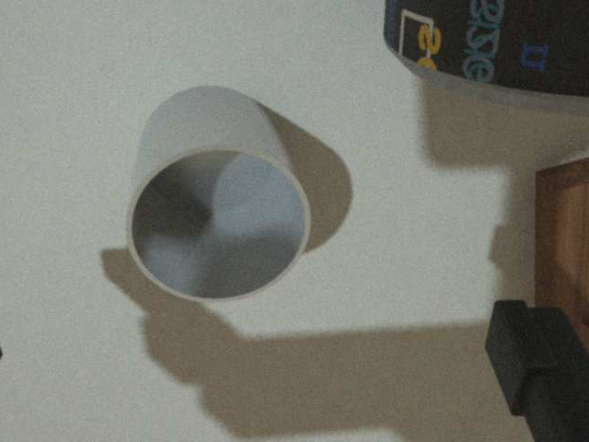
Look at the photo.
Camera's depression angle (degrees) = 58
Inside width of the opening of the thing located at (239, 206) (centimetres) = 4.2
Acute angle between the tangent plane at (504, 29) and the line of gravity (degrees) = 40
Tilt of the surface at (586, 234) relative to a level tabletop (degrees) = 0
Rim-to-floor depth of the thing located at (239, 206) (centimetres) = 4.3
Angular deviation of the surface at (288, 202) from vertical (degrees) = 1
